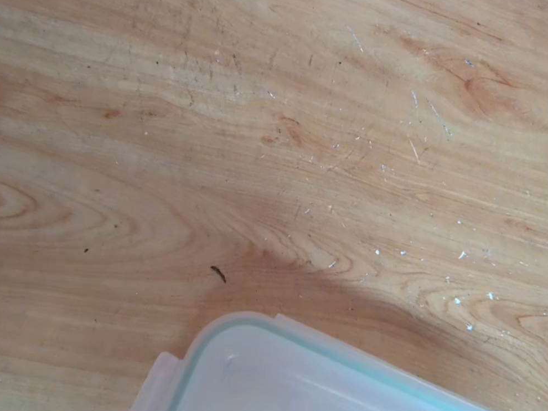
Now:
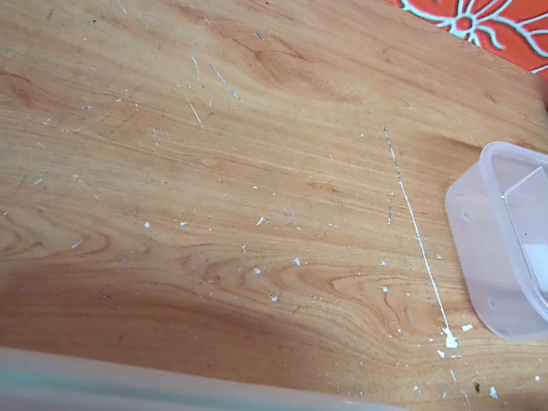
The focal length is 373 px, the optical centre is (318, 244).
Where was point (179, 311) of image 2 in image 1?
[398, 328]
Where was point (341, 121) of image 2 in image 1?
[542, 153]
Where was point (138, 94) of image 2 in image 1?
[371, 132]
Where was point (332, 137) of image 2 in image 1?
[531, 171]
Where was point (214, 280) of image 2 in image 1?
[424, 304]
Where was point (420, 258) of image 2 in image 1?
out of view
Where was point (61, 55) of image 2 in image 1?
[318, 98]
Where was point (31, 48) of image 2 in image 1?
[299, 94]
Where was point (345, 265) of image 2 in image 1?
[532, 304]
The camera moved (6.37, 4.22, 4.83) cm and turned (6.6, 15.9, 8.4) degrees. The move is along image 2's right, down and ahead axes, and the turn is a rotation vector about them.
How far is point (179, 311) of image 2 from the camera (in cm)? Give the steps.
Same point in image 1: (398, 328)
Lens distortion: small, but non-square pixels can throw off triangulation
Depth by eye ≈ 18.8 cm
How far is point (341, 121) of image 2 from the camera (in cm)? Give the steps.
Same point in image 1: (542, 153)
Lens distortion: small, but non-square pixels can throw off triangulation
Depth by eye ≈ 30.2 cm
